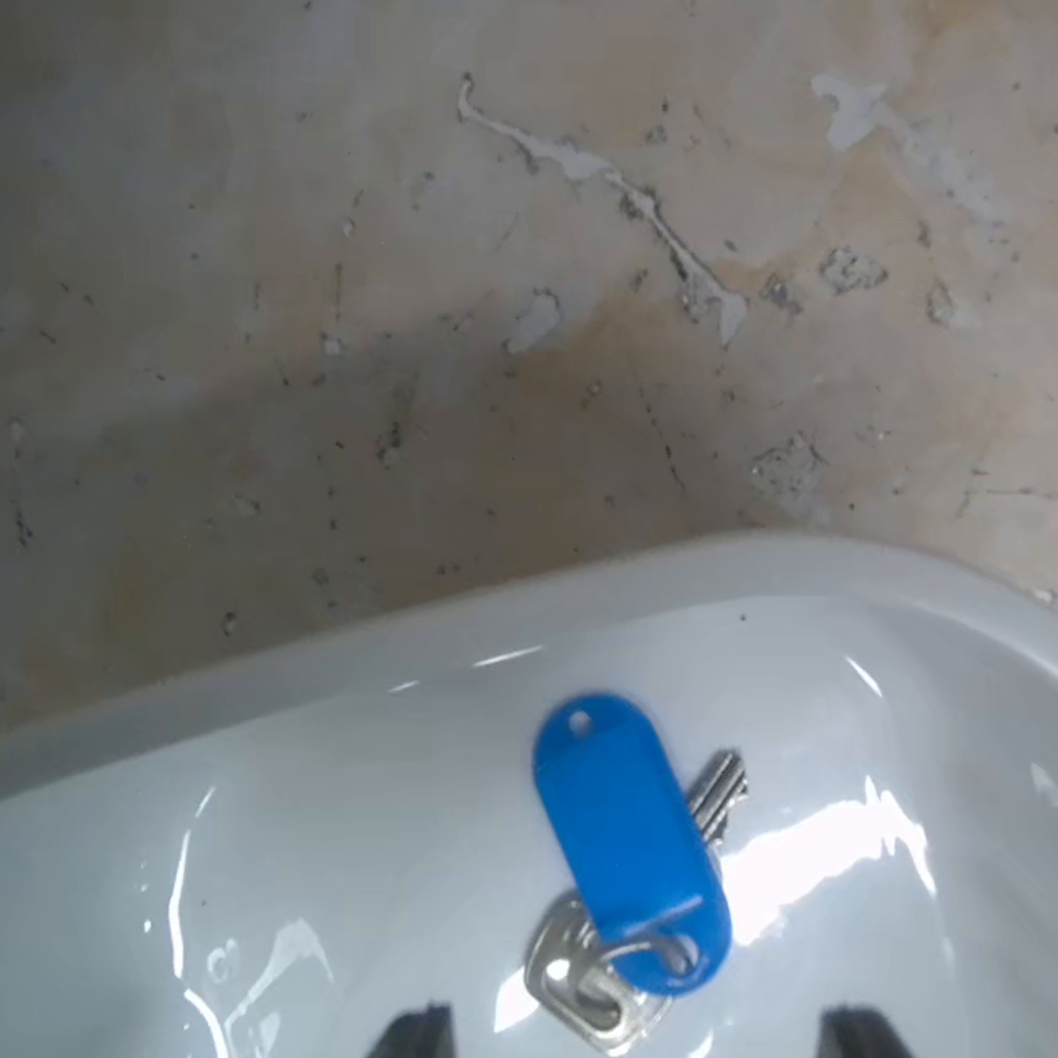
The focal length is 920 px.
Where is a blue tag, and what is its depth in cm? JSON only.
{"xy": [634, 849], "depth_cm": 15.3}
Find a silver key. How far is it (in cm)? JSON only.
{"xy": [571, 980], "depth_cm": 16.0}
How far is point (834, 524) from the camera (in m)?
0.153
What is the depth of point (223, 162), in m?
0.145
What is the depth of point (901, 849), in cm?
15.9
